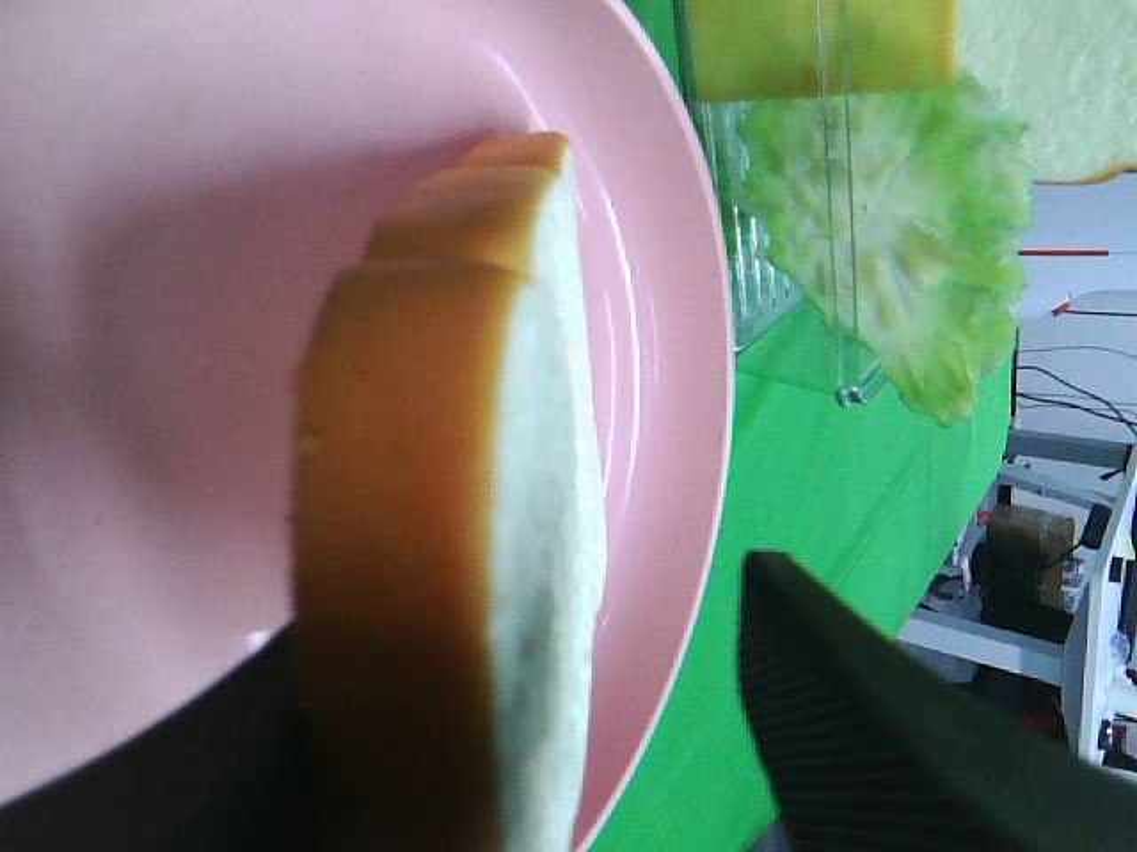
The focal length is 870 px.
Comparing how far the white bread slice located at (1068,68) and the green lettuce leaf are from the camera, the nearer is the green lettuce leaf.
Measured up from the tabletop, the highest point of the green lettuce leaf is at 0.09 m.
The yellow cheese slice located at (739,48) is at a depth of 0.25 m.
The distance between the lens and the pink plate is 0.14 m.
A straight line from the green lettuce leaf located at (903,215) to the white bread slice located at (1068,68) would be 0.12 m long.
